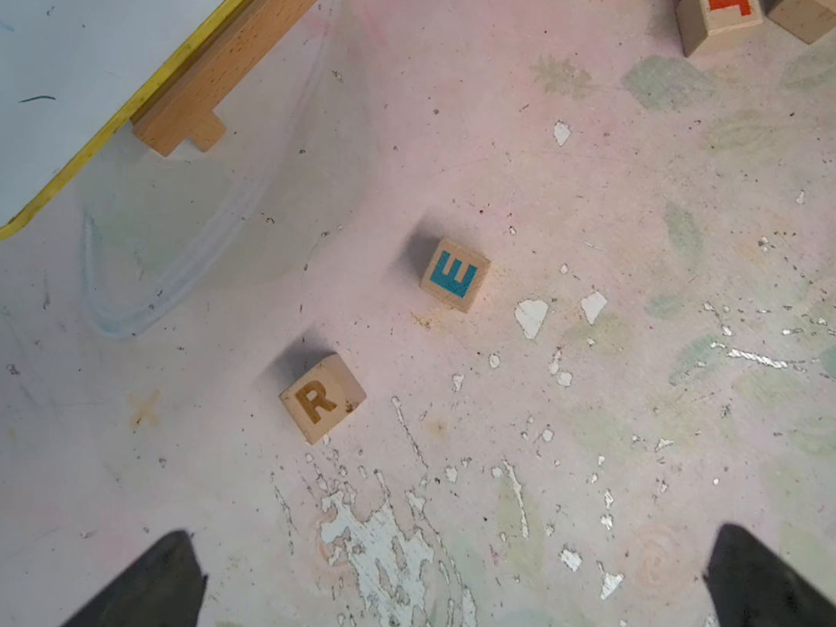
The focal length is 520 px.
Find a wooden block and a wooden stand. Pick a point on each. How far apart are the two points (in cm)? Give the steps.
Wooden block: at (326, 394), depth ≈ 26.9 cm
Wooden stand: at (171, 116), depth ≈ 25.4 cm
Difference across the image ≈ 14.9 cm
Depth difference = 26.9 − 25.4 = 1.5 cm
Straight-line distance = √(difference across the image² + depth difference²) = √(14.9² + 1.5²) = 15.0 cm
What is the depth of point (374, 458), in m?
0.294
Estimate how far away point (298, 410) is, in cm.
26.9
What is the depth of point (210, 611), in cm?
29.4
